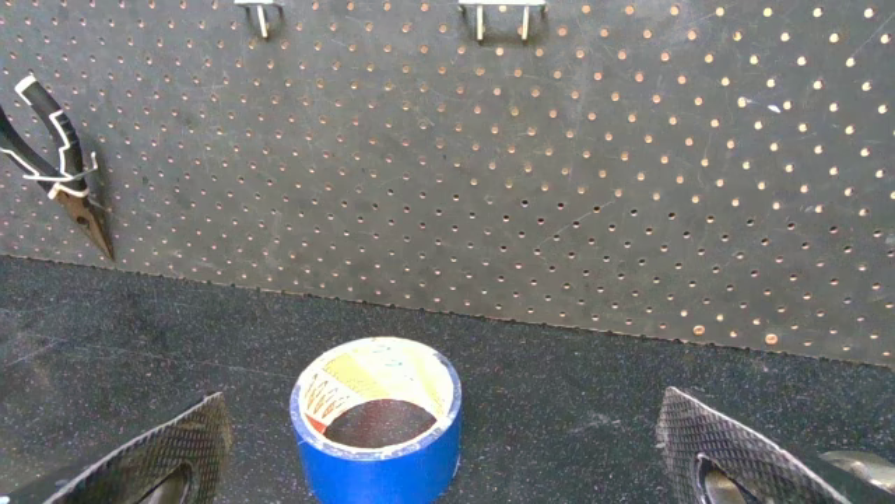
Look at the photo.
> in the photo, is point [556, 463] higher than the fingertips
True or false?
False.
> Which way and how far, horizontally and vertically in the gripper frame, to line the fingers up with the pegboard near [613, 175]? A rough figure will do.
Right by 11 centimeters, down by 3 centimeters.
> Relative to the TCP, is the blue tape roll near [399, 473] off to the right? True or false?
False.
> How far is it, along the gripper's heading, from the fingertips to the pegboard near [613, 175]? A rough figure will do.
About 24 centimeters.
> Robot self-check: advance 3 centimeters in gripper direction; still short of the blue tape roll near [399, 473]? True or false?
True.
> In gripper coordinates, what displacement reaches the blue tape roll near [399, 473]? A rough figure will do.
Left by 2 centimeters, down by 13 centimeters, forward by 7 centimeters.
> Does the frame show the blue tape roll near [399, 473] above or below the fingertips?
Below.
